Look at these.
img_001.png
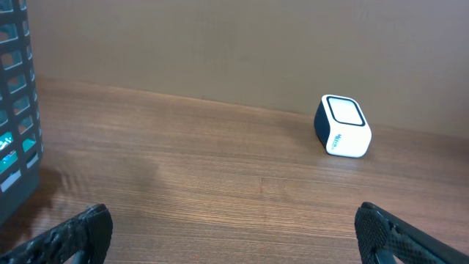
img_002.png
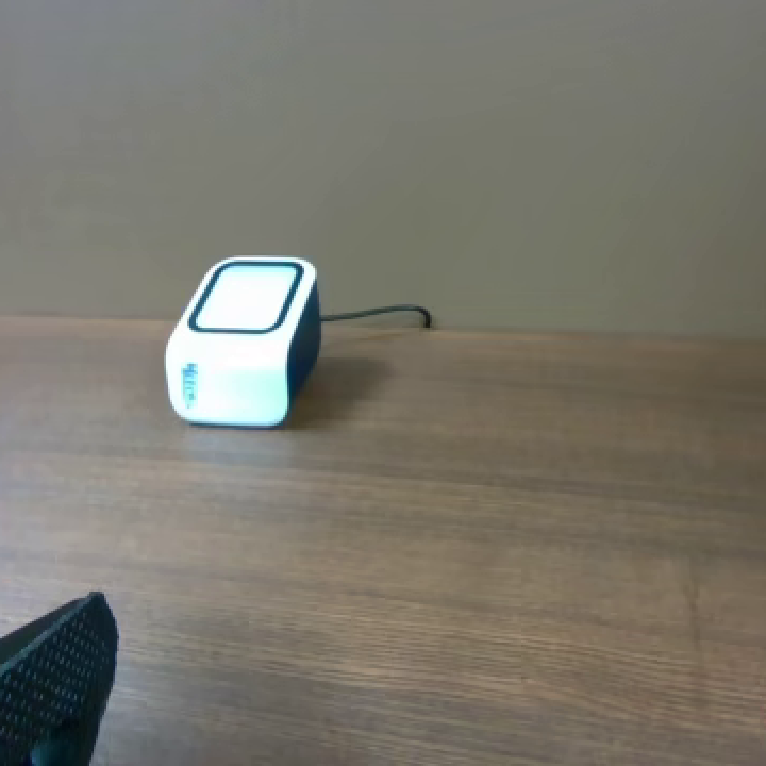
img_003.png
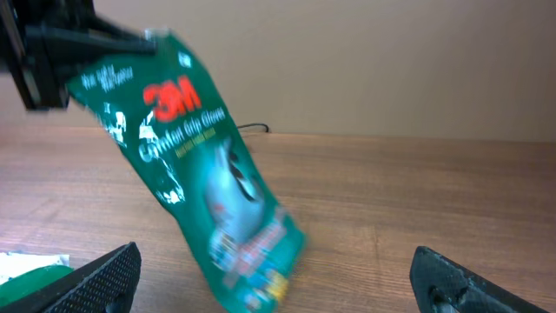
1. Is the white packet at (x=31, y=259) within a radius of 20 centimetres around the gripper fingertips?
No
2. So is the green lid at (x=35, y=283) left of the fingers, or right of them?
Left
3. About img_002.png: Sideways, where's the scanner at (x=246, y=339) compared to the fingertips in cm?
14.0 centimetres to the left
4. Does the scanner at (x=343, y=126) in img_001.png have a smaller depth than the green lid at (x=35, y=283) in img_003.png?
No
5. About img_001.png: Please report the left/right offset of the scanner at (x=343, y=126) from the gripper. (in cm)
21.1 centimetres to the right
